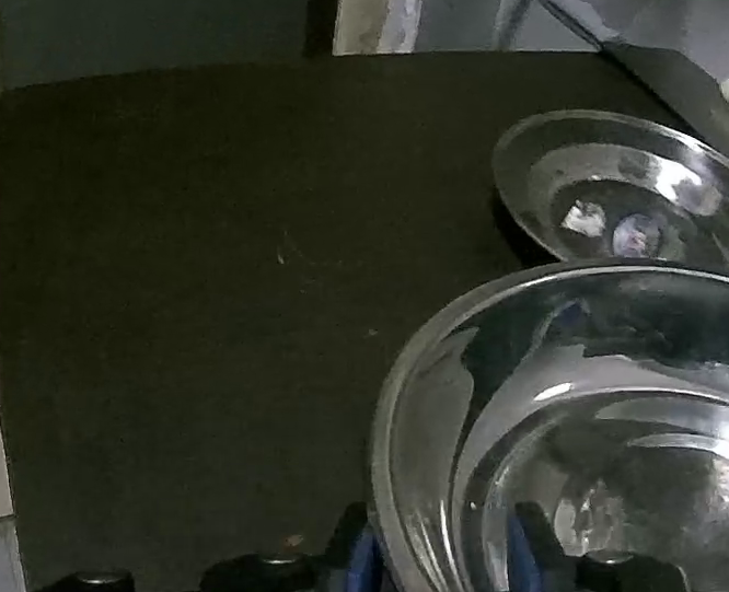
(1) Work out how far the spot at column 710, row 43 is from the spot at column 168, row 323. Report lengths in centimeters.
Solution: about 44.8 cm
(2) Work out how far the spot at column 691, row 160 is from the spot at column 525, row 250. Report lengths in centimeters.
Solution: about 12.1 cm
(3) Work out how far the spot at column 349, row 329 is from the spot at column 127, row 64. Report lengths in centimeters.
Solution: about 89.4 cm
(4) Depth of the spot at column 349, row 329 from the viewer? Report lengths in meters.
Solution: about 0.317 m
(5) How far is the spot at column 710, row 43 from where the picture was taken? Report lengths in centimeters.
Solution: about 54.3 cm
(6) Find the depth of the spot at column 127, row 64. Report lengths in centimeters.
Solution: about 107.8 cm
